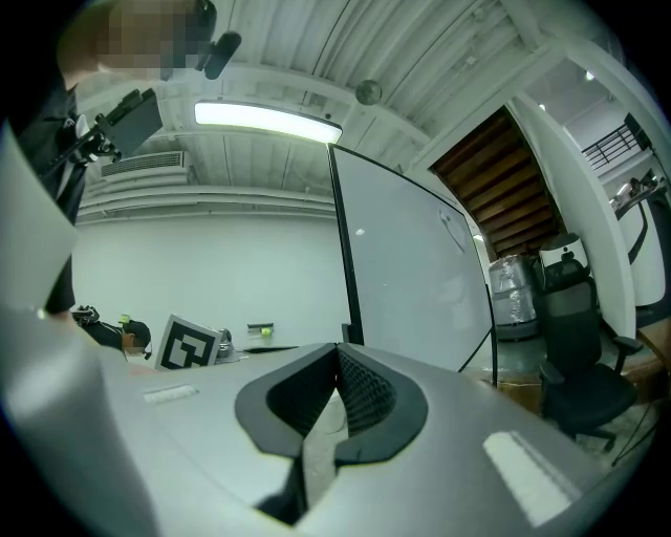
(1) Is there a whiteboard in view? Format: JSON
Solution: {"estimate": true}
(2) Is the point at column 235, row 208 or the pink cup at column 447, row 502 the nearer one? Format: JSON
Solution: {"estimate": null}
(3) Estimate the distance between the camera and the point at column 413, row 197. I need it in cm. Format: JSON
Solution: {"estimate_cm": 62}
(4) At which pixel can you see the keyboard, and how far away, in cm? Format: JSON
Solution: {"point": null, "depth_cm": null}
